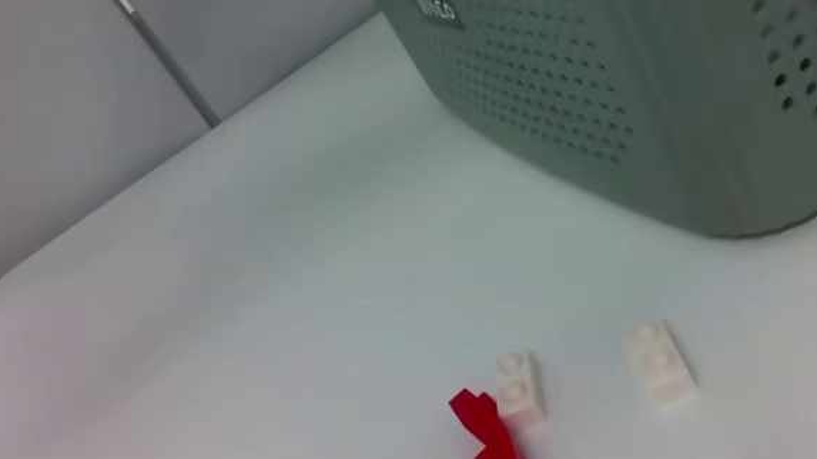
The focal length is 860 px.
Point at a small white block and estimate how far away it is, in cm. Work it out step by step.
Location: (522, 412)
Edges: (498, 393), (538, 387)
Size in the image = √((538 - 498)² + (393 - 387)²) = 40 px
Real size ≈ 1.5 cm
Depth = focal length · real size / size in the image = 860 · 1.5 / 40 = 32.2 cm
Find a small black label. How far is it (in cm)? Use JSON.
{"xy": [432, 3], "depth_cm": 43.1}
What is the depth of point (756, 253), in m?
0.34
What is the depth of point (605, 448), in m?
0.30
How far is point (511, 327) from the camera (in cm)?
37.8
